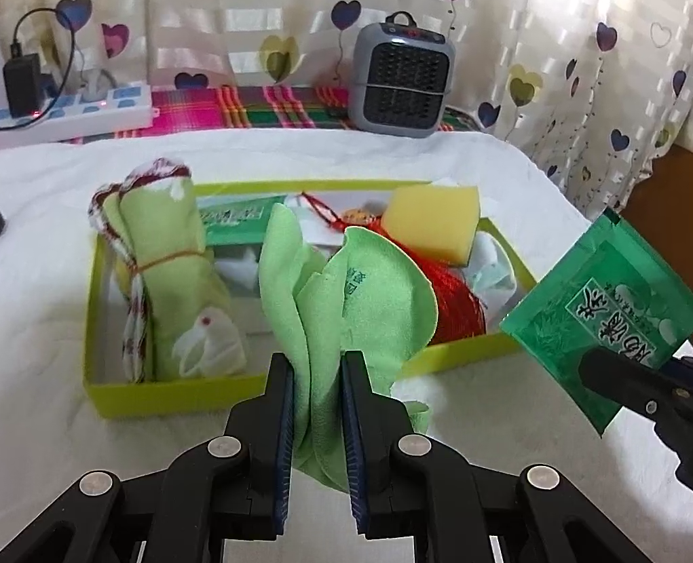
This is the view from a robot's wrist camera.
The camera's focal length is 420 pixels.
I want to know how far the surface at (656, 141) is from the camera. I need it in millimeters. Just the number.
731
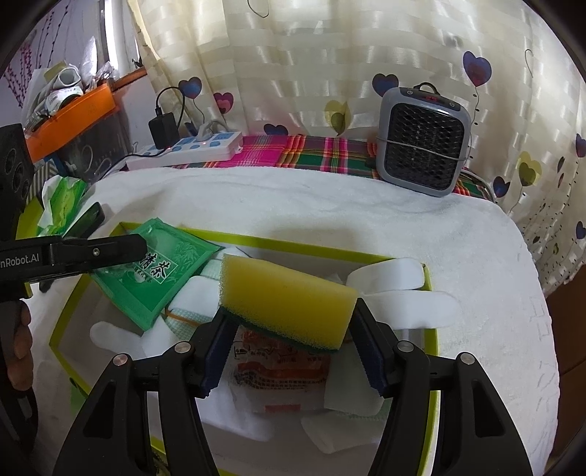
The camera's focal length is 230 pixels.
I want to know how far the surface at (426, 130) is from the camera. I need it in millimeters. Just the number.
201
